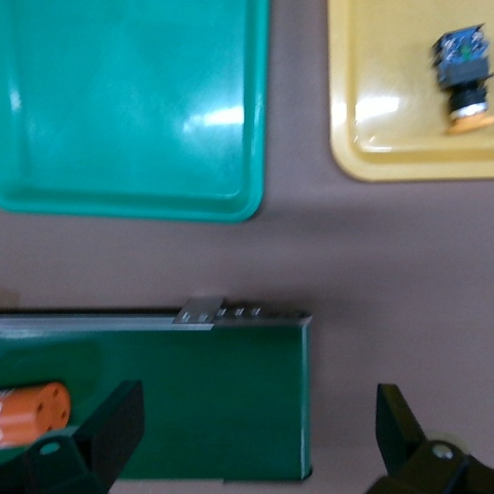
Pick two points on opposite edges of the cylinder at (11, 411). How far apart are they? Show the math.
Actual span ≈ 4.5 cm
Edges: (8, 389), (17, 446)
Span in the image = sqrt((17 - 8)^2 + (446 - 389)^2) = 58 px
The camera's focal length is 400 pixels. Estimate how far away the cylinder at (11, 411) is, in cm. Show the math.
Depth = focal length * actual span / span in the image = 400 * 4.5 / 58 = 31.0 cm
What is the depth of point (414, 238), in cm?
37.8
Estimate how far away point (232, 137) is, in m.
0.36
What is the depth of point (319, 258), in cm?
38.4
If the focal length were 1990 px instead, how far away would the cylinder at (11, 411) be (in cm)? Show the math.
Depth = focal length * actual span / span in the image = 1990 * 4.5 / 58 = 154.4 cm
